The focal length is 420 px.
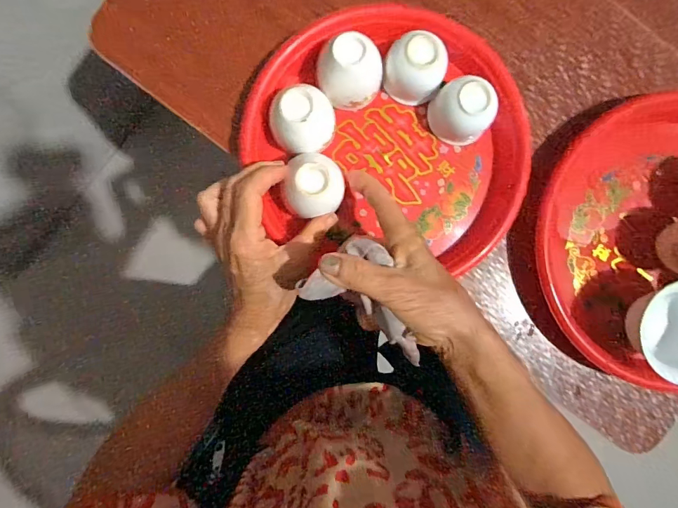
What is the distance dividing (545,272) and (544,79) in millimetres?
182

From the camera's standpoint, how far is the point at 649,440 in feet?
1.28

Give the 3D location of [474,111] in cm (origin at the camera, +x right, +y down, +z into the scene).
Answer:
(10.9, -11.6, 33.6)

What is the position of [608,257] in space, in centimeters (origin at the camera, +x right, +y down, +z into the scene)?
(24.9, 0.4, 38.4)

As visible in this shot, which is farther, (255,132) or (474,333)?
(255,132)

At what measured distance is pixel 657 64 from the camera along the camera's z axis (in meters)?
0.39

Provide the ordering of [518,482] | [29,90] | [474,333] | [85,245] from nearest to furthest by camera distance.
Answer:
[474,333] → [518,482] → [29,90] → [85,245]

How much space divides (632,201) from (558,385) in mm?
185

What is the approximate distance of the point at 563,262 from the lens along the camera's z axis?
1.264 feet

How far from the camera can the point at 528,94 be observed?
1.281 ft

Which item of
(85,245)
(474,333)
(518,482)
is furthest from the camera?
(85,245)

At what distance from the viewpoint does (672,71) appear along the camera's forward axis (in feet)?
1.26

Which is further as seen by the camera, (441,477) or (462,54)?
(462,54)

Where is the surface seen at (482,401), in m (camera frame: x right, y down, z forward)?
(0.108, 0.111, 0.312)

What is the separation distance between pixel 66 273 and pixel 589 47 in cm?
96.4

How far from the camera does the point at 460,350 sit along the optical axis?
11.38 inches

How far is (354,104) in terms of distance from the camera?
365 millimetres

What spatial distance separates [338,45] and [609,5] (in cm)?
26.4

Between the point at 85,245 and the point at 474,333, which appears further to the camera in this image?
the point at 85,245

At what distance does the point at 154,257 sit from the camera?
3.233 feet

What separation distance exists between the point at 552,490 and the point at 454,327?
0.16m

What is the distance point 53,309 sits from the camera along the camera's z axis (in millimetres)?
866

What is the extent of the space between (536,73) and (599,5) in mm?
79
